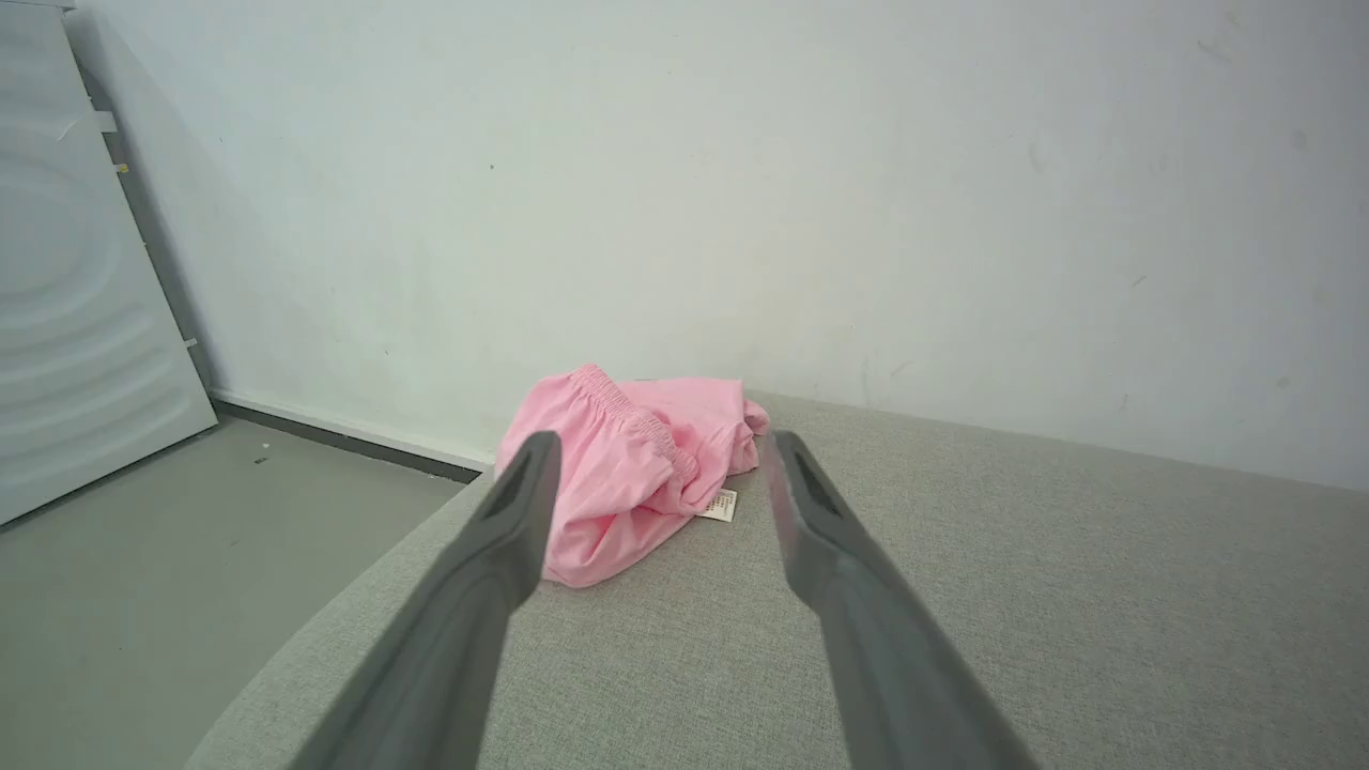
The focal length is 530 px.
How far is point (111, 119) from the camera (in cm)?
93.0
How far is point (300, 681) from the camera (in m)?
0.28
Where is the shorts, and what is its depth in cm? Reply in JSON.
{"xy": [632, 470], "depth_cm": 30.6}
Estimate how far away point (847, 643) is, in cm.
6.6
